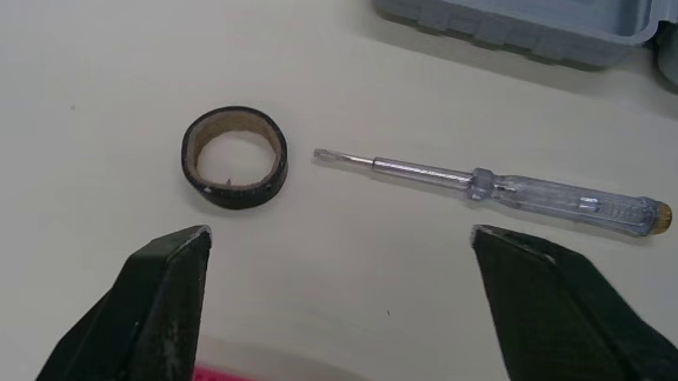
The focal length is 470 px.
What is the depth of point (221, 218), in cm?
18.7
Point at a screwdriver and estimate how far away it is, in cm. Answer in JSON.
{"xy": [491, 184], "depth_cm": 18.3}
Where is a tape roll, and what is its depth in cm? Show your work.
Location: (236, 191)
Edge pixels: (181, 158), (287, 158)
Apparent size = 287 - 181 = 106 px
Actual size ~ 4.2 cm
Depth = focal length * actual size / apparent size = 470 * 4.2 / 106 = 18.6 cm
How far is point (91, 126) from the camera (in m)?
0.206
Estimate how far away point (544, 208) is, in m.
0.180
